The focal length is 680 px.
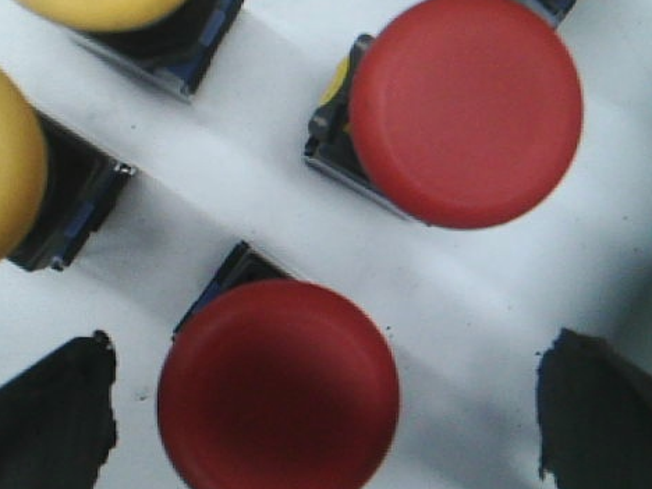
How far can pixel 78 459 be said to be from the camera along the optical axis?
10.1 cm

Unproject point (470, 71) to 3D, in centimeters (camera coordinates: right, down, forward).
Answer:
(2.3, -2.7, 10.7)

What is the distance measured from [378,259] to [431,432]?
50 mm

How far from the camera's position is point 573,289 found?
0.625 ft

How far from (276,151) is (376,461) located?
3.67 inches

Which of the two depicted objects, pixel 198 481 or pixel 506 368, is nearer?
pixel 198 481

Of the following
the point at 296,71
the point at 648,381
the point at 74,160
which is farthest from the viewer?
the point at 296,71

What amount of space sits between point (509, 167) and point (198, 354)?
0.057 meters

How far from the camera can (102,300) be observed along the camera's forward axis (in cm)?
17.6

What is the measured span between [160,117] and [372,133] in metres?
0.086

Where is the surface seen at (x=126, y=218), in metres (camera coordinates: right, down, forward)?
(-0.051, -0.007, 0.175)

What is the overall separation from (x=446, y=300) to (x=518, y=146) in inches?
3.30

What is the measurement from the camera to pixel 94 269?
0.175 m

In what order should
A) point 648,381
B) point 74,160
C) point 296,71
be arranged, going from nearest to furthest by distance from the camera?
point 648,381 → point 74,160 → point 296,71

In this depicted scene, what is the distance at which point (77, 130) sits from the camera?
0.567 feet

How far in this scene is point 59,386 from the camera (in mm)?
96

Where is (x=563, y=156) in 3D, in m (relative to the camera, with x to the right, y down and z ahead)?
(0.039, -0.014, 0.110)

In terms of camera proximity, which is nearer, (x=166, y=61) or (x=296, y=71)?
(x=166, y=61)

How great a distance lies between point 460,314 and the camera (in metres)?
0.187

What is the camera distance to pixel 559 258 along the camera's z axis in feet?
0.621

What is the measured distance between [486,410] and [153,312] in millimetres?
94

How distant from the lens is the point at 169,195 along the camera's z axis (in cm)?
17.6
